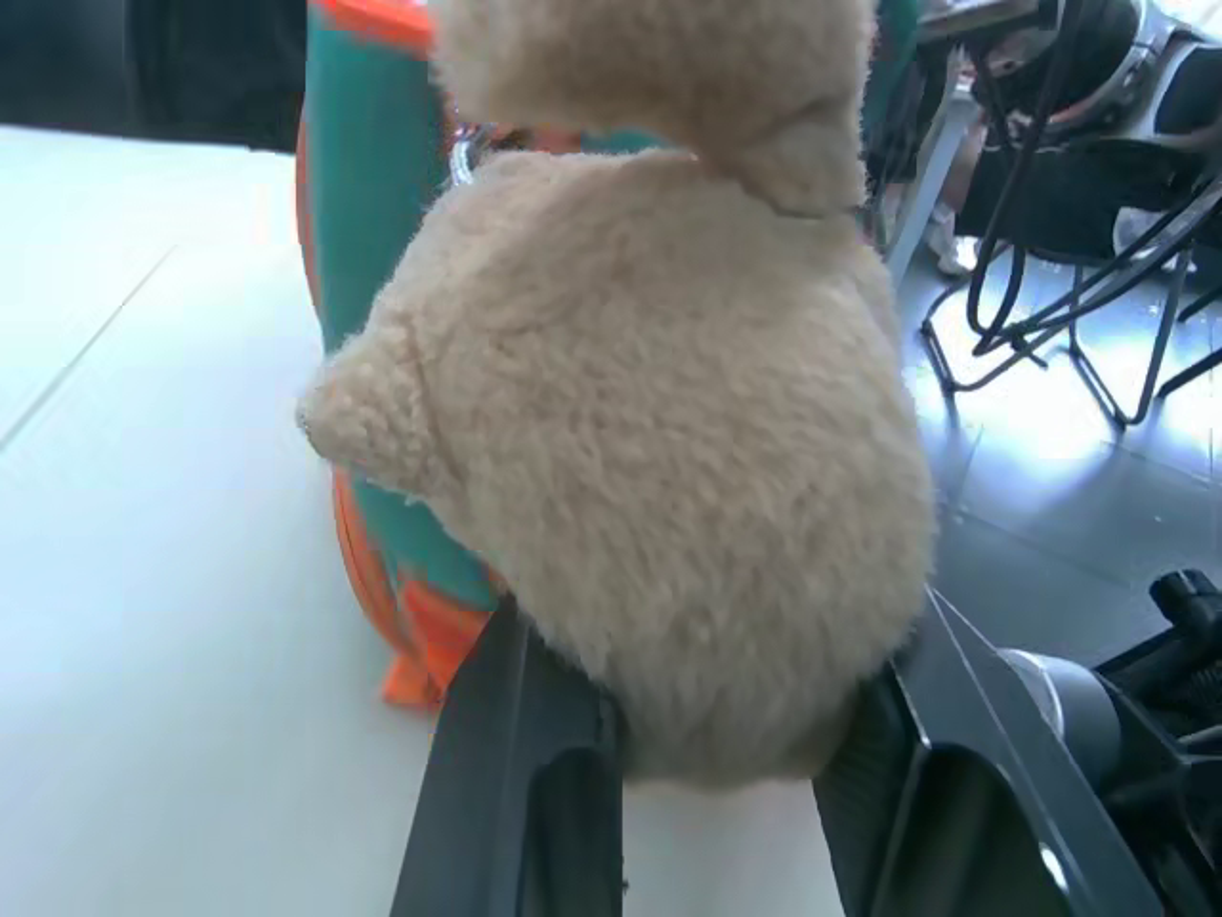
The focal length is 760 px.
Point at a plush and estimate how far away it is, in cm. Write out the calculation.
Pixel: (621, 363)
Edge pixels: (306, 393), (905, 393)
Span in the image = 905 − 306 = 599 px
Physical span ≈ 5.4 cm
Distance = focal length × physical span / span in the image = 760 × 5.4 / 599 = 6.9 cm
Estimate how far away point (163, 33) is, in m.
0.789
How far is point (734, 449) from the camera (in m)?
0.059
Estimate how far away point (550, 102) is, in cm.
6.2
